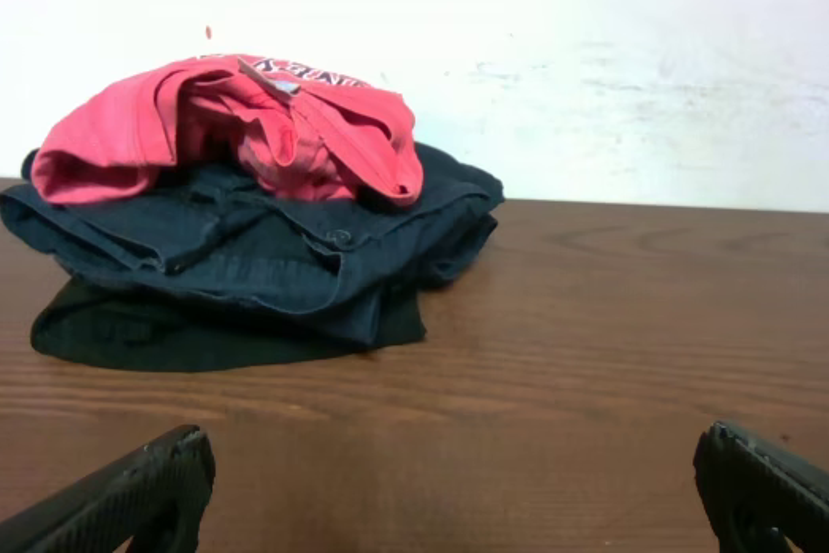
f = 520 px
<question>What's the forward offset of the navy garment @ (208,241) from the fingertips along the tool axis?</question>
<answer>202 millimeters along the approach axis.</answer>
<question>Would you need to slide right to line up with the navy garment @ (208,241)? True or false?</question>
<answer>False.</answer>
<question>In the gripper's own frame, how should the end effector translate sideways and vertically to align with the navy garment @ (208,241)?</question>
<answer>Go 144 millimeters to the left and 44 millimeters down.</answer>
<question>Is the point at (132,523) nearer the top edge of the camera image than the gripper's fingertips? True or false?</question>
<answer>False.</answer>
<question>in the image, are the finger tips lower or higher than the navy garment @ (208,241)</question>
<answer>In the image, the finger tips appear lower than the navy garment @ (208,241).</answer>
